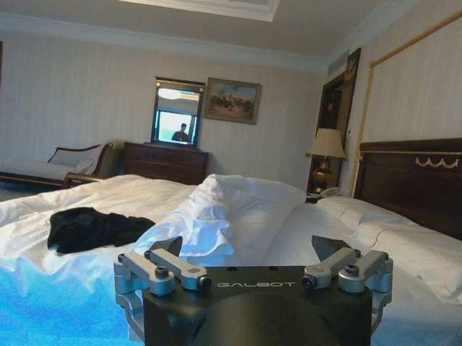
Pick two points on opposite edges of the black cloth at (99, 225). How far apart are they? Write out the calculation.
Actual span: about 36.6 cm
Endpoints: (50, 233), (148, 219)
Span in pixels = sqrt((148 - 50)^2 + (233 - 219)^2) = 99 px
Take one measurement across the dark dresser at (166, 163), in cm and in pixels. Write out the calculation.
Actual span: about 114.4 cm
Endpoints: (124, 159), (207, 167)
Span in pixels = sqrt((207 - 124)^2 + (167 - 159)^2) = 83 px
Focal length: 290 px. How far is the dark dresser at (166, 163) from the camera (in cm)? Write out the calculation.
Depth = focal length * actual span / span in pixels = 290 * 114.4 / 83 = 399.7 cm
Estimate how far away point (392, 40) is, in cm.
247.7
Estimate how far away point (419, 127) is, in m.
1.964
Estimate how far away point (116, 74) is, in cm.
427.6
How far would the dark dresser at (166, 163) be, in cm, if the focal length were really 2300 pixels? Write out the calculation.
Depth = focal length * actual span / span in pixels = 2300 * 114.4 / 83 = 3170.1 cm
